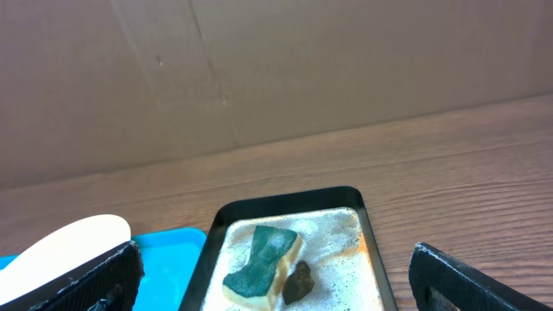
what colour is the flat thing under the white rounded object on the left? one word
blue
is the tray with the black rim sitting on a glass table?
no, the surface under it looks like wood.
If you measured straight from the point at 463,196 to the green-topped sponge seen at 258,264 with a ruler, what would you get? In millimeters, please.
About 269 millimetres, straight-line.
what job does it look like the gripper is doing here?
it seems to be reaching toward a dirty tray with a sponge in it, maybe to clean it.
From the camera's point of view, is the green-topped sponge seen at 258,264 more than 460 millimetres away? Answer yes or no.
no
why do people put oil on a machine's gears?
oil cuts down friction and wear so the gears turn smoothly.
